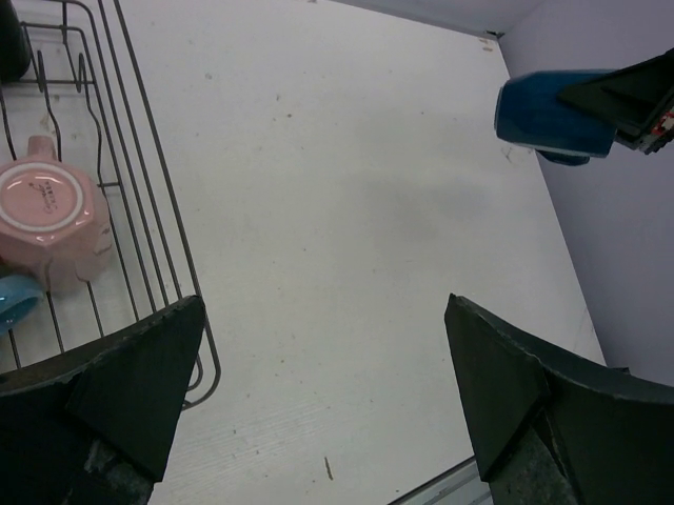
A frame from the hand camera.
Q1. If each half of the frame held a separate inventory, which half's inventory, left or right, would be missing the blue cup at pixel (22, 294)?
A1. right

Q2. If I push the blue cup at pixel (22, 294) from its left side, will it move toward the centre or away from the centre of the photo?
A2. toward the centre

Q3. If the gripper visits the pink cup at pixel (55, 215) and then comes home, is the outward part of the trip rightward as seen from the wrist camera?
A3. no

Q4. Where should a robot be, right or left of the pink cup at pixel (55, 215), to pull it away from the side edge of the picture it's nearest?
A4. right

